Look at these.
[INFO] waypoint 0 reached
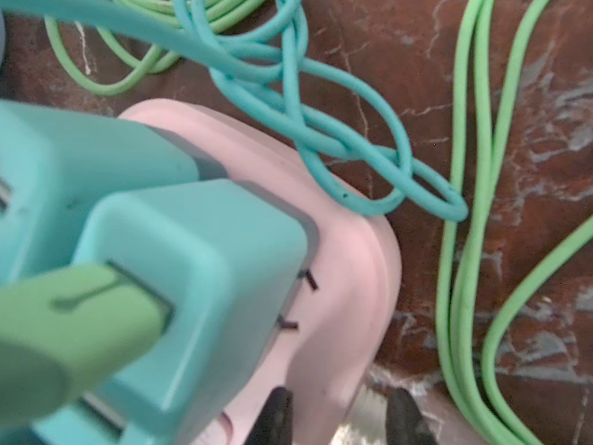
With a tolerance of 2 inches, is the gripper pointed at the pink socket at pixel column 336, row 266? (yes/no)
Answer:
yes
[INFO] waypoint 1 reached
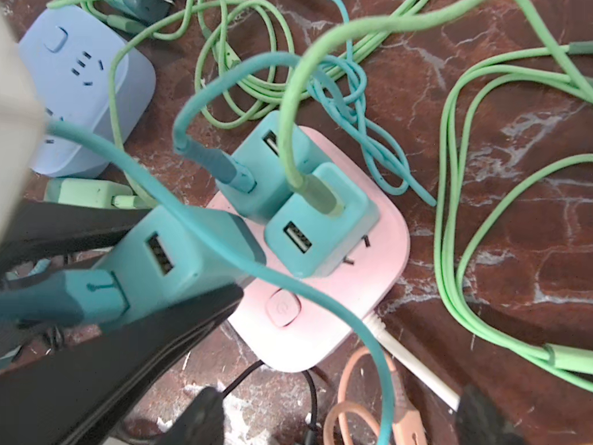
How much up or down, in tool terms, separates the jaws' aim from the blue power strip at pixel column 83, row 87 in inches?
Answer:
1.0 up
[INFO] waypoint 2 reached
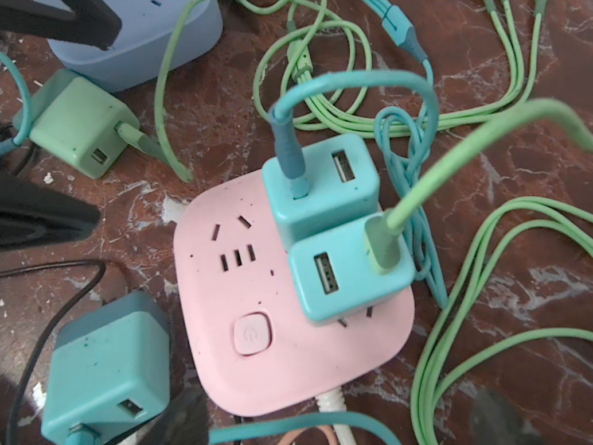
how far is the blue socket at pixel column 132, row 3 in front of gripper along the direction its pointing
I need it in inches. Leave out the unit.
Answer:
7.4
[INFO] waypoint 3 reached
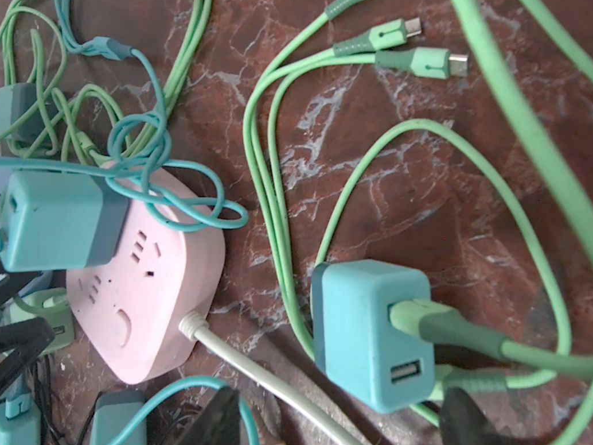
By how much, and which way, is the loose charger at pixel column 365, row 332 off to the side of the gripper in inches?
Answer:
0.4 to the right
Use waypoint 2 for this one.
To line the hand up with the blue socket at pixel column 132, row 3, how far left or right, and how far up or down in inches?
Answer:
4.6 to the left, then 2.8 up
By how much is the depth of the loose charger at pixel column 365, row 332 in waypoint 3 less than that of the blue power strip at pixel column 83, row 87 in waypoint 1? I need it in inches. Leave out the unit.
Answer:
4.9
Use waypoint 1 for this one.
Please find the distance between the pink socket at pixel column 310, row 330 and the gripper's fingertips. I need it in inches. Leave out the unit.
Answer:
3.8
